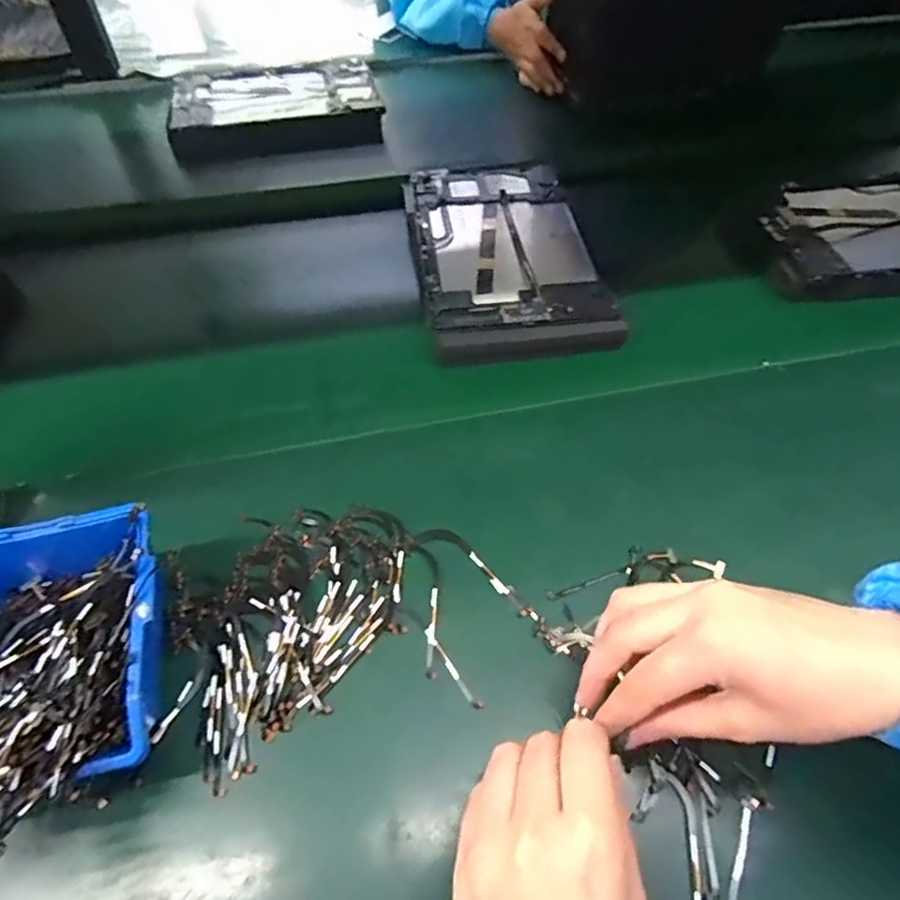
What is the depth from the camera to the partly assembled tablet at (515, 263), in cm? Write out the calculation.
Edges: (421, 295), (616, 296)
Real size across the line of sight ≈ 18.7 cm
Size in pixels = √((616 - 421)² + (296 - 295)²) = 195 px
Focal length ≈ 590 px
Depth = focal length · real size / size in pixels = 590 · 18.7 / 195 = 56.6 cm
